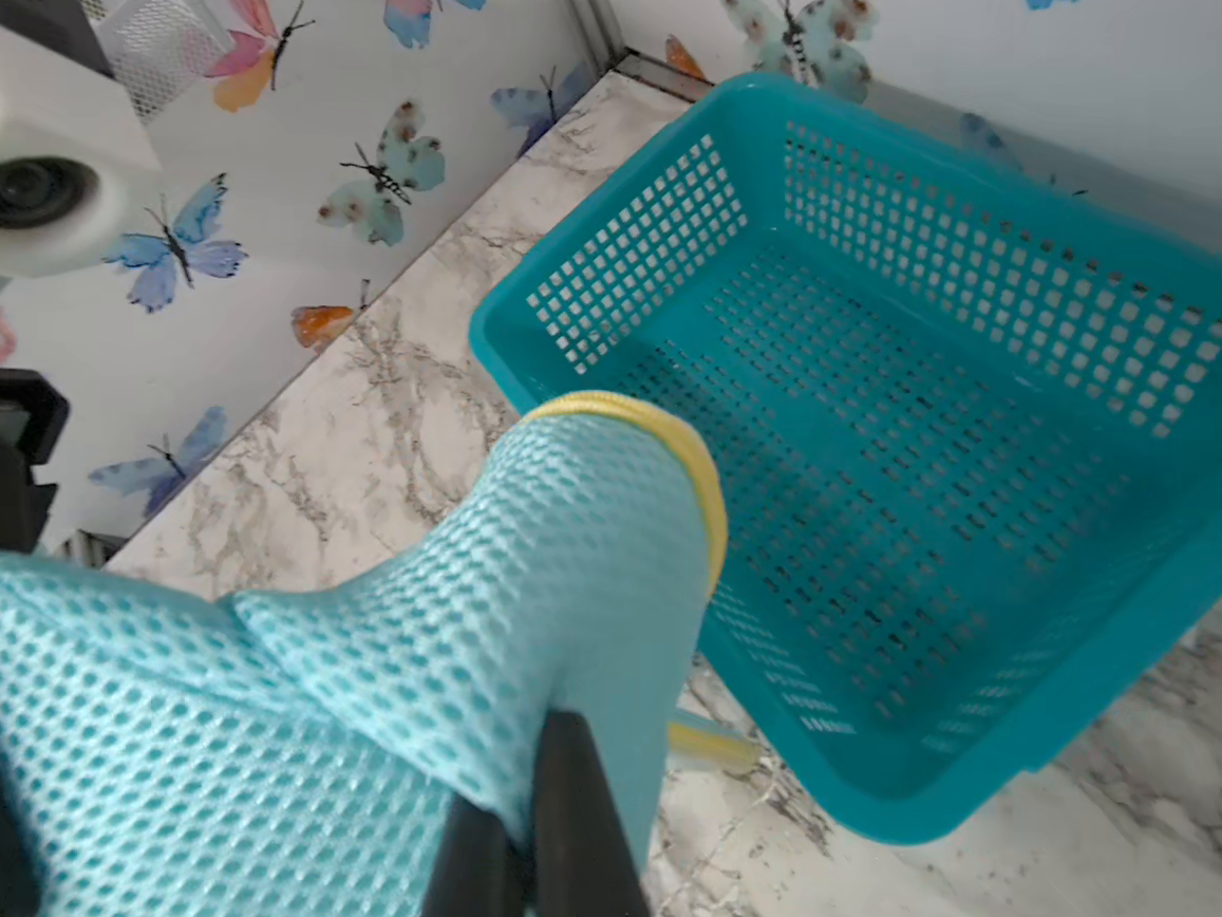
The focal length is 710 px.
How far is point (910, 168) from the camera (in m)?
0.392
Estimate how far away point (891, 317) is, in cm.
45.2
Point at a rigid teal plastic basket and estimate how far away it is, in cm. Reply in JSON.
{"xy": [973, 499], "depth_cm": 38.0}
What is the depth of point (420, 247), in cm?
79.2
